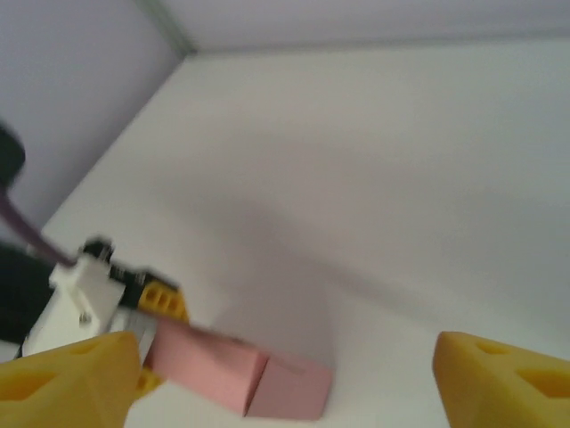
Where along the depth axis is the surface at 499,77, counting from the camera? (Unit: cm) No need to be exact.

39 centimetres from the camera.

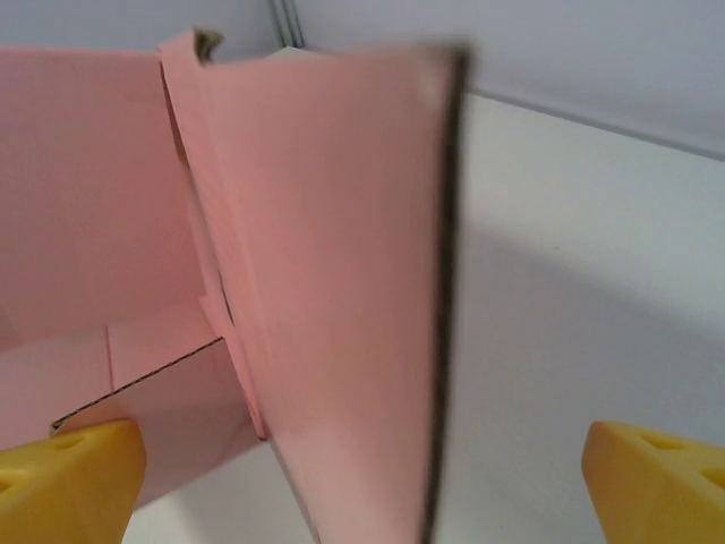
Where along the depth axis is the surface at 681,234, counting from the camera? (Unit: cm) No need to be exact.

33 centimetres from the camera.

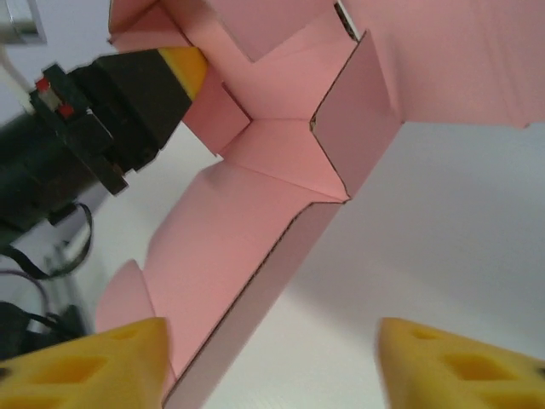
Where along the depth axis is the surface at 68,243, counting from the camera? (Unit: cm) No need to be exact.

67 centimetres from the camera.

